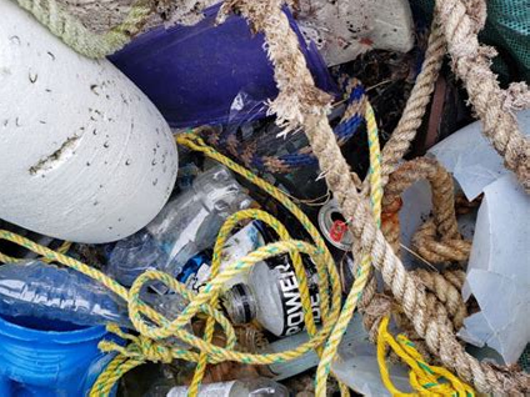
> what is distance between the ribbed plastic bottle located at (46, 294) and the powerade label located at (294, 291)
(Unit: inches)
9.6 inches
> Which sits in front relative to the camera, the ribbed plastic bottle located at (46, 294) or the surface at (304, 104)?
the surface at (304, 104)
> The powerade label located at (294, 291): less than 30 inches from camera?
no
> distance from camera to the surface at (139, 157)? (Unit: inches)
39.7 inches
